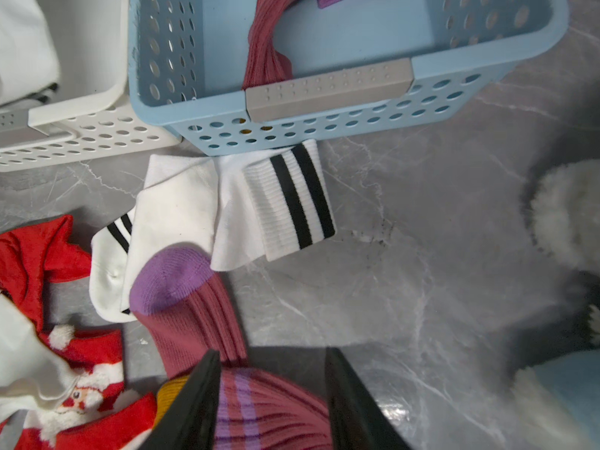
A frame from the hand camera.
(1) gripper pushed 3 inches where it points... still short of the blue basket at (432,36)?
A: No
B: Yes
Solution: B: Yes
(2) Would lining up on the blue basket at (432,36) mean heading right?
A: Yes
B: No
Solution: A: Yes
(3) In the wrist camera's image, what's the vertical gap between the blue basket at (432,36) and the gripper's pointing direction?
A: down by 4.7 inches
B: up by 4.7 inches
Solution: B: up by 4.7 inches
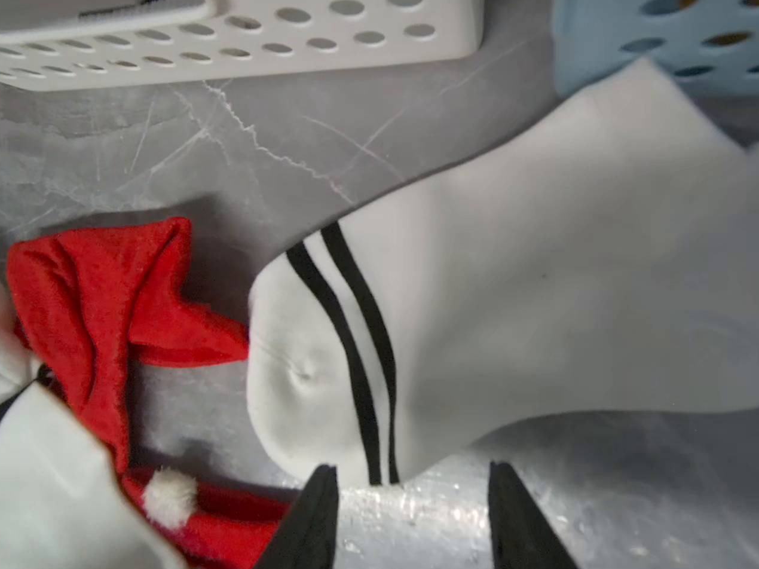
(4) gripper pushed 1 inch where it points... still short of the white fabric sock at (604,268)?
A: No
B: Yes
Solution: B: Yes
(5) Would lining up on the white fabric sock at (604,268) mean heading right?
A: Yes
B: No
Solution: A: Yes
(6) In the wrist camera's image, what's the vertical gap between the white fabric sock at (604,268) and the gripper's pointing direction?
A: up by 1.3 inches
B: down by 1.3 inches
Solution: A: up by 1.3 inches
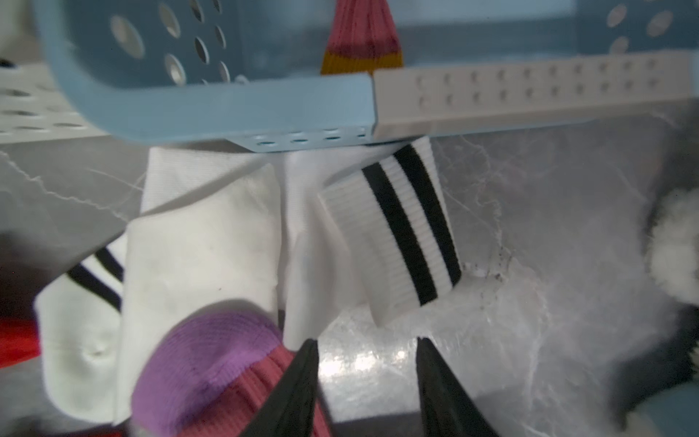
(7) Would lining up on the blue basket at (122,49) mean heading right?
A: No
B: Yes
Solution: A: No
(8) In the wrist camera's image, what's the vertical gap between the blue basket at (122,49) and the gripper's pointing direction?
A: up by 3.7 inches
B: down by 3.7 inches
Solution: A: up by 3.7 inches
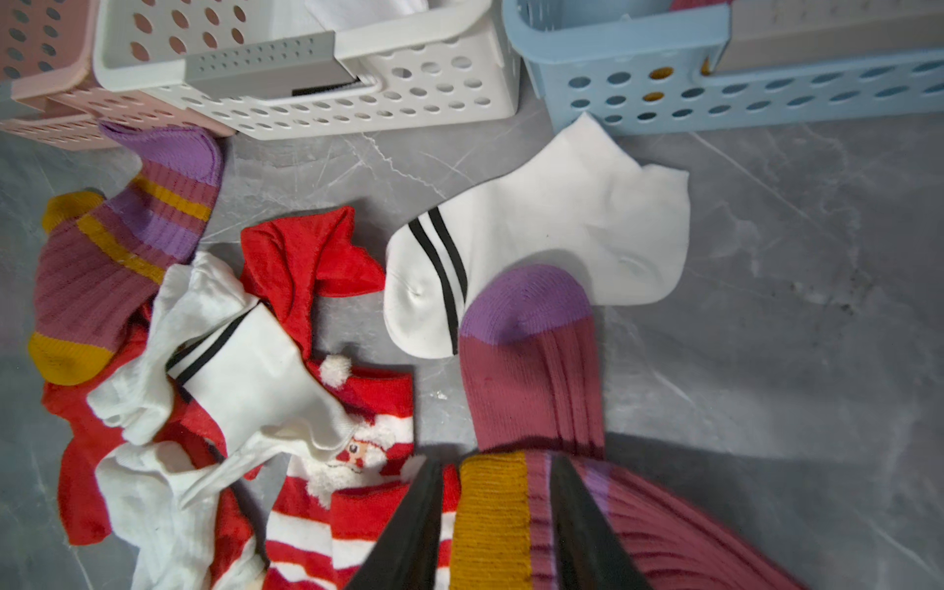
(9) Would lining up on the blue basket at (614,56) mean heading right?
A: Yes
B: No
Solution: A: Yes
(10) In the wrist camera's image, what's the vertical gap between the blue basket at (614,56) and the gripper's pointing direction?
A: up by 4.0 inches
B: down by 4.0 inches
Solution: A: up by 4.0 inches
